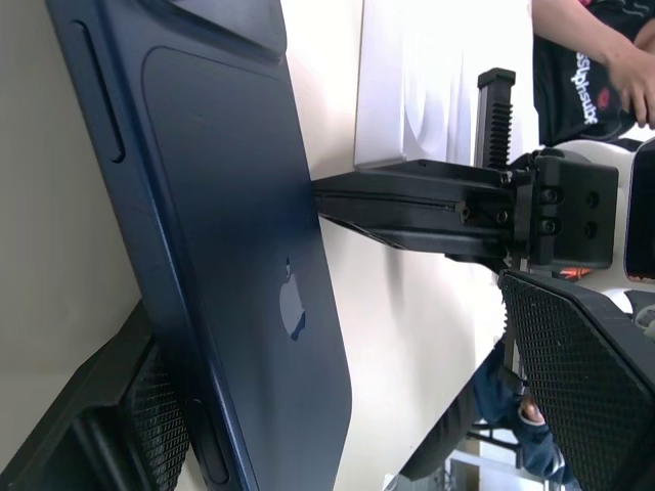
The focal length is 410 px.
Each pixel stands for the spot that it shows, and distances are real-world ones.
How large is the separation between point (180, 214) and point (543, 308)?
0.07 metres

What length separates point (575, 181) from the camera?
131mm

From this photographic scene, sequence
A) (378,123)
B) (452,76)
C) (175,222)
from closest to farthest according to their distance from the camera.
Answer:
1. (175,222)
2. (378,123)
3. (452,76)

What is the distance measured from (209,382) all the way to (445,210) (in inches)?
3.92

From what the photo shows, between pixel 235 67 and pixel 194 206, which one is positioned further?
pixel 235 67

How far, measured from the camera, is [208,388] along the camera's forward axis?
6.7cm

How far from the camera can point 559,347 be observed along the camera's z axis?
7.5 cm

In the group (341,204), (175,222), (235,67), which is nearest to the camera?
(175,222)

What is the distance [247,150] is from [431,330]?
19.2 centimetres

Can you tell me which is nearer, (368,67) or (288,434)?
(288,434)

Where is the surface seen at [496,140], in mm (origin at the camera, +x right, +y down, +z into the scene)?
(69, -43, 164)

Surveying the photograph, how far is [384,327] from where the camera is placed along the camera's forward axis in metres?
0.20

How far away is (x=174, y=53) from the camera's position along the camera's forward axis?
6.7 cm

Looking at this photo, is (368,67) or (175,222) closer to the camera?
(175,222)

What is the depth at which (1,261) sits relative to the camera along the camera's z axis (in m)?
0.07

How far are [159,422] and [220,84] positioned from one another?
63 mm

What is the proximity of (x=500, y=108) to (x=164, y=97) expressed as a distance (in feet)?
0.47

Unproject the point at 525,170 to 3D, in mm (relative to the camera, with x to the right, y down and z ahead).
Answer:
(68, -26, 139)

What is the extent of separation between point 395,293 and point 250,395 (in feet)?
0.45

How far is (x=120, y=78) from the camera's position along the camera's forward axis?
56mm

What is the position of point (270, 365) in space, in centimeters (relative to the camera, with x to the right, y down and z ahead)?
(-1.2, 2.6, 8.6)

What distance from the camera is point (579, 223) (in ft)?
0.43

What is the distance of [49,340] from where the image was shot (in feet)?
0.24
